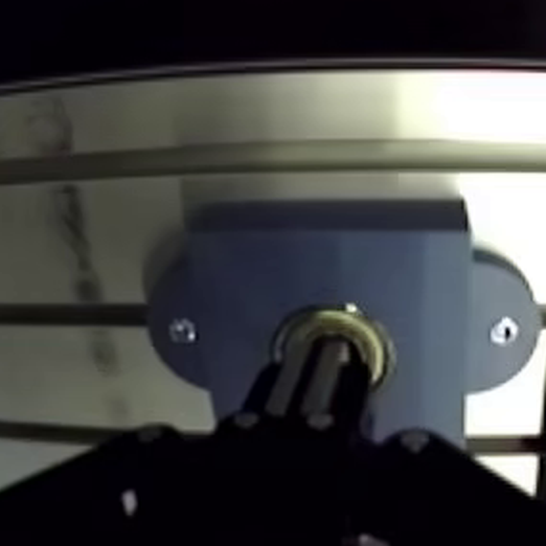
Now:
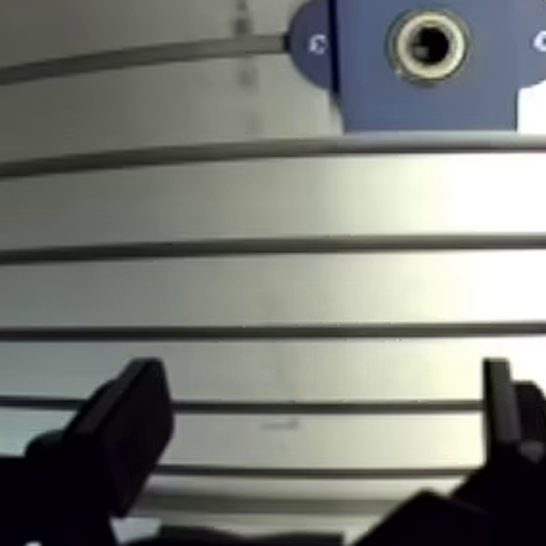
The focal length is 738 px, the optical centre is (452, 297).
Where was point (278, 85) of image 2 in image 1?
[144, 367]
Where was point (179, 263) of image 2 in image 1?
hidden
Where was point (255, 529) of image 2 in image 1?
out of view
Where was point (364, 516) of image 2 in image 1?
out of view
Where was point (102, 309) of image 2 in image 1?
out of view
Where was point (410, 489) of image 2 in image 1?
out of view
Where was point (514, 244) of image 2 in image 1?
hidden
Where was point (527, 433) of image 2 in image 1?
moved
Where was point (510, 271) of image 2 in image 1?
out of view
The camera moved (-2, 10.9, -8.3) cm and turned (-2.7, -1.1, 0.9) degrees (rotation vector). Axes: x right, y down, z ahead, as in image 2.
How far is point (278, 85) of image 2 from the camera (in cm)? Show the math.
In image 1: (144, 367)
Lens distortion: too large to triangulate
Depth ≈ 31.4 cm
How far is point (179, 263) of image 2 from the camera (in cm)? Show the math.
In image 1: hidden, so can't triangulate
Depth ≈ 35.6 cm
